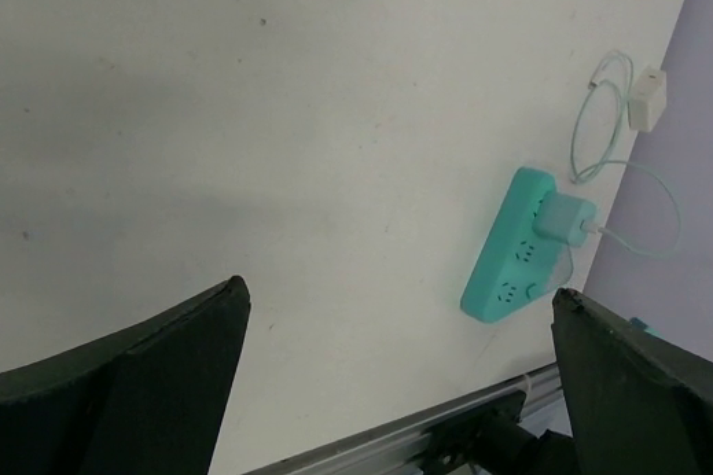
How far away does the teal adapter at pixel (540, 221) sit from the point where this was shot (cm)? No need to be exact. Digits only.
49
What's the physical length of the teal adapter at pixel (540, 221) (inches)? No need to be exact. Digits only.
5
